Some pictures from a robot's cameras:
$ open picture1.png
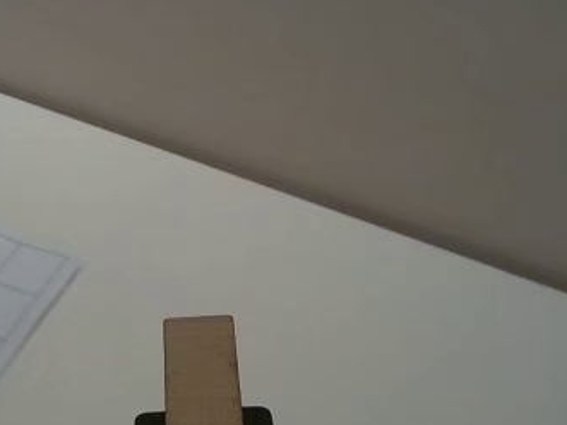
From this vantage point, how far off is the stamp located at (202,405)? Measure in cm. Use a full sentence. The camera sees the stamp located at (202,405) at a depth of 16 cm.
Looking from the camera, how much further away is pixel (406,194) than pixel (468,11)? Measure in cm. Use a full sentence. The distance from the camera to pixel (406,194) exceeds that to pixel (468,11) by 7 cm.
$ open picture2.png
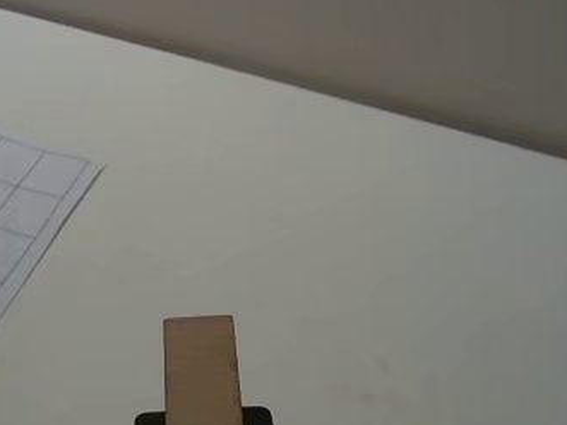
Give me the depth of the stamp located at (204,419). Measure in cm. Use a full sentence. The photo places the stamp located at (204,419) at a depth of 15 cm.
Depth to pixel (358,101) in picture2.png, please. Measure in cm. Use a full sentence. In camera coordinates, pixel (358,101) in picture2.png has a depth of 41 cm.
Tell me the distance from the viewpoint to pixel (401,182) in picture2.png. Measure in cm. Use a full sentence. Measured from the camera, pixel (401,182) in picture2.png is 36 cm away.
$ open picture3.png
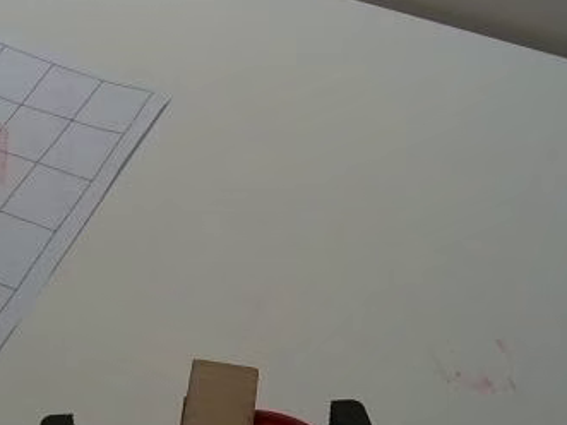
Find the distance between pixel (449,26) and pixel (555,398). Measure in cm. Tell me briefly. Straight-line distance, pixel (449,26) to pixel (555,398): 20 cm.
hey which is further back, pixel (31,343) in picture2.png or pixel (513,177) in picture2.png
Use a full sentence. Of pixel (31,343) in picture2.png and pixel (513,177) in picture2.png, the one with the larger depth is pixel (513,177) in picture2.png.
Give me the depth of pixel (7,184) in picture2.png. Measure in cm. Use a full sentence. Measured from the camera, pixel (7,184) in picture2.png is 33 cm away.
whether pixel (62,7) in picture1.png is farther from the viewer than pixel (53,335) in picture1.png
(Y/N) Y
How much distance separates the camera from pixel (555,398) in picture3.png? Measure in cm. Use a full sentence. Measured from the camera, pixel (555,398) in picture3.png is 25 cm away.
